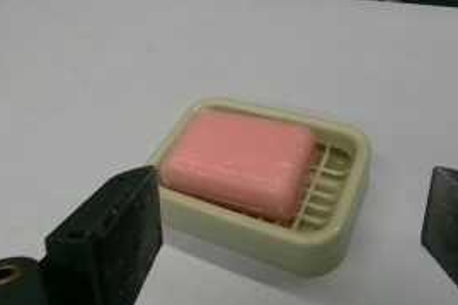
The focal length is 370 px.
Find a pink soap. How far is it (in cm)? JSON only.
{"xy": [240, 155], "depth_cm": 19.7}
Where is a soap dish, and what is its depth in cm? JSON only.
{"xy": [300, 244], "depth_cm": 17.8}
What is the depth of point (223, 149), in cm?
20.1
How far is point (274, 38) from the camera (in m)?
0.341
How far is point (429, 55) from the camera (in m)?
0.299
